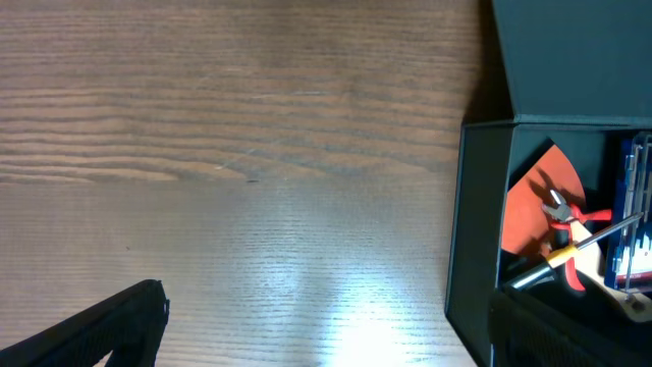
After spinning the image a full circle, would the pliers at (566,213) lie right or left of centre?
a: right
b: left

a

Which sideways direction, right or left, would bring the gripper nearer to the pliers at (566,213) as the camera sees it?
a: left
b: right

b

